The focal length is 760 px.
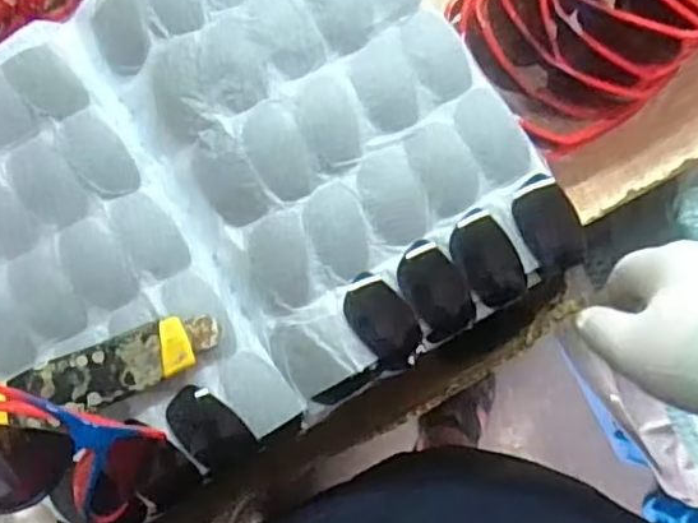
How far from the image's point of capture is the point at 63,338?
418mm

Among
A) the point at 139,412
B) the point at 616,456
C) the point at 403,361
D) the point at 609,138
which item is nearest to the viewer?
the point at 139,412

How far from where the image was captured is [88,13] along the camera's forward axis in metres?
0.442

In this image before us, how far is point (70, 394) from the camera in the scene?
0.392 meters

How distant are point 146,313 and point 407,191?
166 millimetres

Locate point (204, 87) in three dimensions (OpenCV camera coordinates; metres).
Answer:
(-0.084, -0.101, 0.434)

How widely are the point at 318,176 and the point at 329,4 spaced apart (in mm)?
100

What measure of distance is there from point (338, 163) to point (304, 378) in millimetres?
126

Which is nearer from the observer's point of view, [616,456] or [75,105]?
[75,105]

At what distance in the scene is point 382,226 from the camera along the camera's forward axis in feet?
1.451

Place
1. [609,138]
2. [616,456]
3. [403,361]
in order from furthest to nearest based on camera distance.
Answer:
[616,456] → [609,138] → [403,361]

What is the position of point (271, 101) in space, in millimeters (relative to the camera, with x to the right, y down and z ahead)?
(-45, -92, 436)

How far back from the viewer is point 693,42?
486 millimetres

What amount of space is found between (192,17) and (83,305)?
0.589 ft

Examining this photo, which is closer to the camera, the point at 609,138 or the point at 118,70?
the point at 118,70

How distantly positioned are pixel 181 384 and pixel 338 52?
0.700ft

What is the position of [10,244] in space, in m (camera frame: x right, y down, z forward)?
(-0.197, -0.010, 0.422)

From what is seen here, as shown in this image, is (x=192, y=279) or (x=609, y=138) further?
(x=609, y=138)

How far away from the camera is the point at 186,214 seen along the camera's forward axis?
45.1 cm

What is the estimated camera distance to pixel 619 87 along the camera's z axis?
1.686 ft

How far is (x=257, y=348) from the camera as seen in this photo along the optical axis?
1.432 feet

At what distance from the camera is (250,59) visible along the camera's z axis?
1.429 feet

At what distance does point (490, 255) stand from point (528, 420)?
2.997ft
